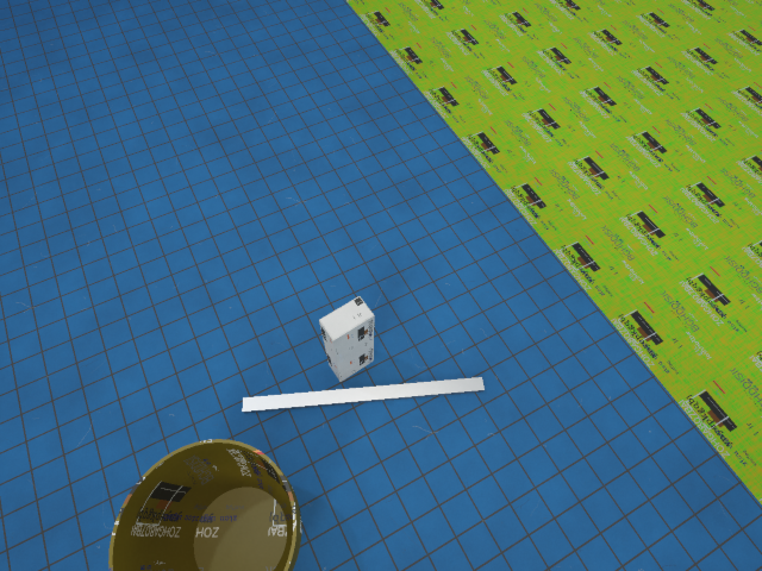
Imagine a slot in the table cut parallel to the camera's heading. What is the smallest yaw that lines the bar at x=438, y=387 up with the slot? Around 82°
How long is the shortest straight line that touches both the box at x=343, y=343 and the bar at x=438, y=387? Around 0.8 cm
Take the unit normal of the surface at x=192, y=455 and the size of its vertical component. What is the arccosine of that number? Around 88°
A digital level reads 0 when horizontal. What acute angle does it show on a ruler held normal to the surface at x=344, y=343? Around 0°
